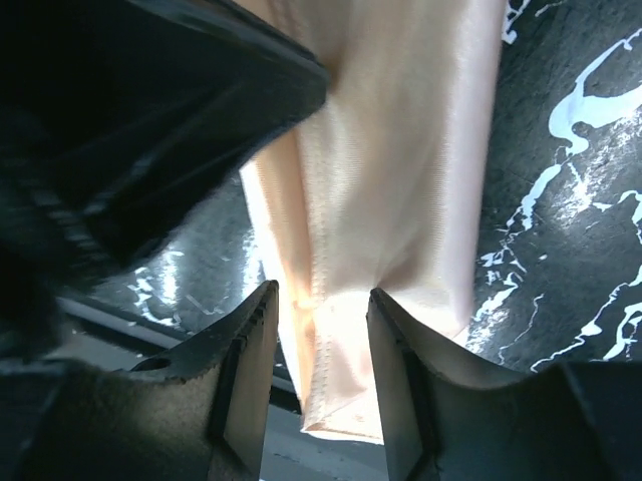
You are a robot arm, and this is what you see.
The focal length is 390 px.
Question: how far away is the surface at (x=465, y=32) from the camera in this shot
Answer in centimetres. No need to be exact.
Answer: Its depth is about 11 cm.

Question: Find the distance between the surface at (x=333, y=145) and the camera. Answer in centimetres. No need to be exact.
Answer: I'd estimate 13 cm.

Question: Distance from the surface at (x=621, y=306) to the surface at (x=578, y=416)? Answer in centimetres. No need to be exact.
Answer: Looks like 15 cm.

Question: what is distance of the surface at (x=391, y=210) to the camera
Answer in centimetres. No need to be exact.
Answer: It's roughly 13 cm from the lens.

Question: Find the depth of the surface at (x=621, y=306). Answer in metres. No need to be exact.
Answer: The camera is 0.15 m from the surface at (x=621, y=306).

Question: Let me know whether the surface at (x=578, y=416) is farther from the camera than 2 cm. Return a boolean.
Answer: True

